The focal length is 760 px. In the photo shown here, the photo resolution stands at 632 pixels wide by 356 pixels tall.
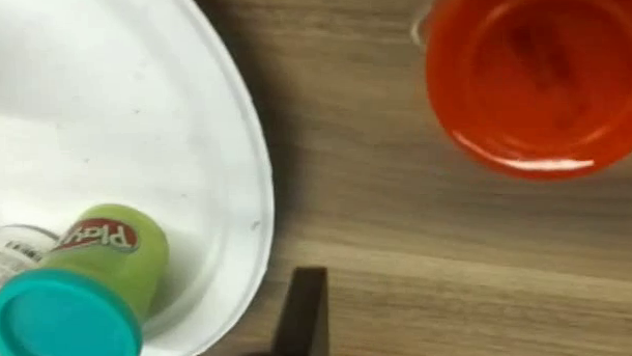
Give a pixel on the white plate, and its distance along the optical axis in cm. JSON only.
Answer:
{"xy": [86, 92], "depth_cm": 27.5}

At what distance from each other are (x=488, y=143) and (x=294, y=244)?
17.2 cm

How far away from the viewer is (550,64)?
0.124 metres

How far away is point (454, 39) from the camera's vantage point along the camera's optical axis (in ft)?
0.412

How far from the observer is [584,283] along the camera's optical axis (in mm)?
282

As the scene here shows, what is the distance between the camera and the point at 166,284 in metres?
0.307

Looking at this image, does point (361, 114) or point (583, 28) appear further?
point (361, 114)

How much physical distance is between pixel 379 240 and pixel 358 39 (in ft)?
0.266

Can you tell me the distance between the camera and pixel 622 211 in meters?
0.262

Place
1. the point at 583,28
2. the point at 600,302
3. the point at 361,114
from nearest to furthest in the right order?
the point at 583,28 → the point at 361,114 → the point at 600,302

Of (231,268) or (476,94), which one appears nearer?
(476,94)

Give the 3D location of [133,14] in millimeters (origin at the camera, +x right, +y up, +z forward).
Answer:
(-56, 51, 243)

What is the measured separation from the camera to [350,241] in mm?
291

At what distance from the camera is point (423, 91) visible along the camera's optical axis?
0.825 ft

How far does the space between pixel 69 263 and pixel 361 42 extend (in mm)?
122

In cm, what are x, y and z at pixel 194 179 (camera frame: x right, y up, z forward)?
(-4.4, 0.0, 28.5)

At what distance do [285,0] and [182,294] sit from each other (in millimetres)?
125

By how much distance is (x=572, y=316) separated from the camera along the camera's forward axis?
0.291 meters
